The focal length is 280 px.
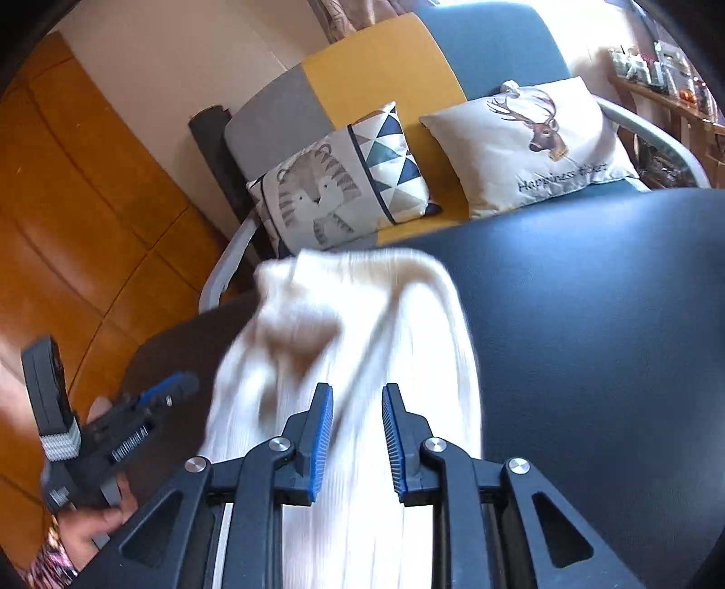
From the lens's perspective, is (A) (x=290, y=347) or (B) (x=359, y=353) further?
(A) (x=290, y=347)

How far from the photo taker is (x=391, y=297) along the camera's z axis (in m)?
0.243

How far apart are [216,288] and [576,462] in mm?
769

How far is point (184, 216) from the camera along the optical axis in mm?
1126

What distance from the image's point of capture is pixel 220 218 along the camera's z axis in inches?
49.60

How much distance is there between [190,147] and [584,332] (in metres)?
1.455

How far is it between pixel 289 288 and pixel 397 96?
2.170 feet

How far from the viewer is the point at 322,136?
685 mm

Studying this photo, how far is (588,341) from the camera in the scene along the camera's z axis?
159 mm

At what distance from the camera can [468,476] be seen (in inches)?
2.36

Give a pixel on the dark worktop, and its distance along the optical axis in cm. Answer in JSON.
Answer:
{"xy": [589, 317], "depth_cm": 16.8}

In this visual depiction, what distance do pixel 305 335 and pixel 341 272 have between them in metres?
0.068

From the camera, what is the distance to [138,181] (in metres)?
0.882

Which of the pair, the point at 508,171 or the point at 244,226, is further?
the point at 244,226

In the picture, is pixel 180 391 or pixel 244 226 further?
pixel 244 226

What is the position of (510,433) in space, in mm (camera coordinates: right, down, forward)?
(105, 79, 159)

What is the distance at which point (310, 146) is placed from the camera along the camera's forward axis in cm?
66.6

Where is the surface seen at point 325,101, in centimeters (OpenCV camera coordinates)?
(-9.1, -61.0, 61.7)
